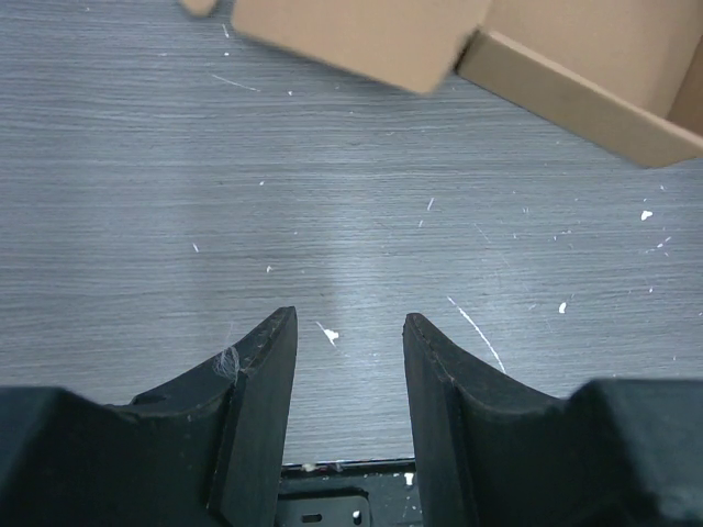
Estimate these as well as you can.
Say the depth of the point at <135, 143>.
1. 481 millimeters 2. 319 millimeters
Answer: 2
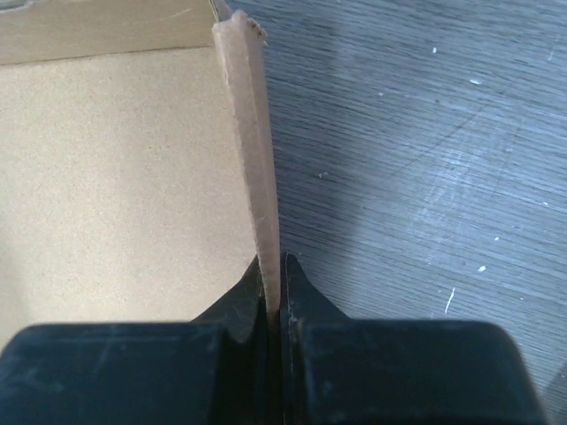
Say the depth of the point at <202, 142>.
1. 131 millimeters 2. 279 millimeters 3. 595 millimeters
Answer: 1
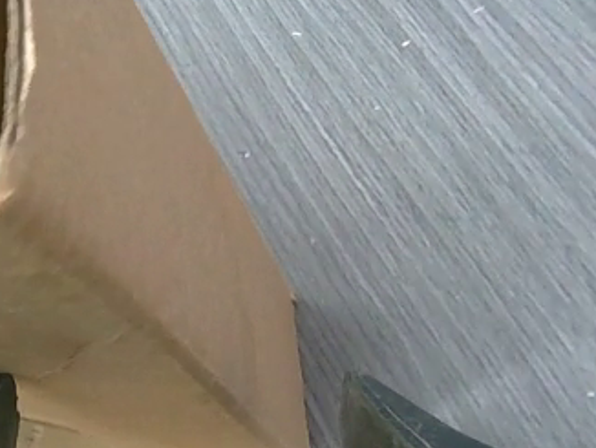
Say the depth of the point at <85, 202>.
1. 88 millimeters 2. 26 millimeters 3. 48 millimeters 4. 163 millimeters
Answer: 1
